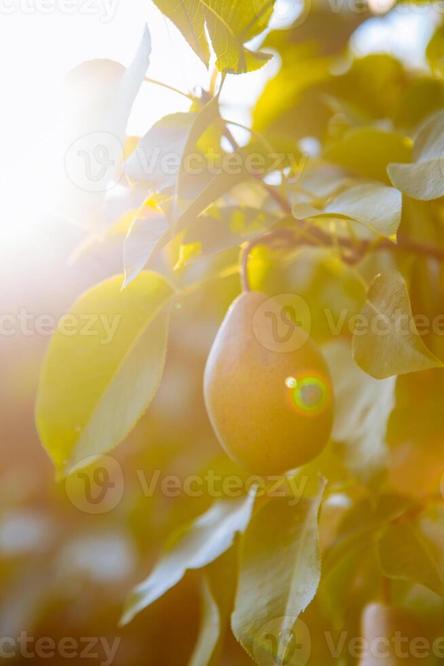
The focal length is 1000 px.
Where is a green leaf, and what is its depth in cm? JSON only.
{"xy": [103, 369], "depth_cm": 48.0}
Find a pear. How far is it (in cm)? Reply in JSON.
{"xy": [266, 391], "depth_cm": 42.0}
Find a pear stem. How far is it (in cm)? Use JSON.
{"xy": [262, 241], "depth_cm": 47.7}
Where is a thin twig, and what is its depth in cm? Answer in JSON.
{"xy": [169, 88], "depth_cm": 44.5}
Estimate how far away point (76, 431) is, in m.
0.469
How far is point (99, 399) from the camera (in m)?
0.476
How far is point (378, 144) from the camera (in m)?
0.498
